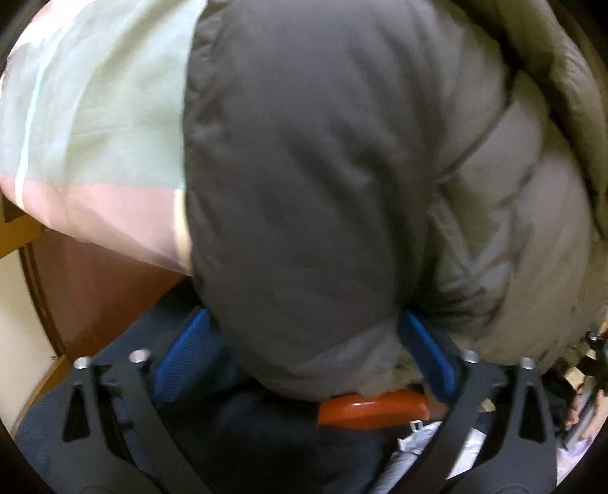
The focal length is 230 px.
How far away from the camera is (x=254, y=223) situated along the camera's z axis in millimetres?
74

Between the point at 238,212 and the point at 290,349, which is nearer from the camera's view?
the point at 238,212

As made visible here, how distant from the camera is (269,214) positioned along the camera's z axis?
72mm

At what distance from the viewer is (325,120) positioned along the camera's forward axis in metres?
0.06

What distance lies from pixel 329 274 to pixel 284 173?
0.123 feet

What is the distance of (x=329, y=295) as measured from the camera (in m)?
0.09

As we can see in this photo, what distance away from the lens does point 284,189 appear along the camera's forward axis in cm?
6.8

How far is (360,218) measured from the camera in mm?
72

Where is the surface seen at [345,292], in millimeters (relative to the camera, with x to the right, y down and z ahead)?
(15, 19, 86)

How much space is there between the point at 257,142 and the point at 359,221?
0.04 meters

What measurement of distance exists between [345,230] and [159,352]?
8.1 centimetres

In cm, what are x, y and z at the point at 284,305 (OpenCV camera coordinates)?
(-0.8, 2.3, 8.5)

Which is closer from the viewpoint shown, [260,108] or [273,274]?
[260,108]

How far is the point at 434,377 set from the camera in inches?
2.64

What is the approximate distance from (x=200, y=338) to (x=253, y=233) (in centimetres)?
6.0

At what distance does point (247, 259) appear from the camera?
80mm

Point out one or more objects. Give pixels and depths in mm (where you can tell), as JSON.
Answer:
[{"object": "bed cover", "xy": [87, 114]}, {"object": "puffy jacket", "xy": [312, 182], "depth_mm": 66}]
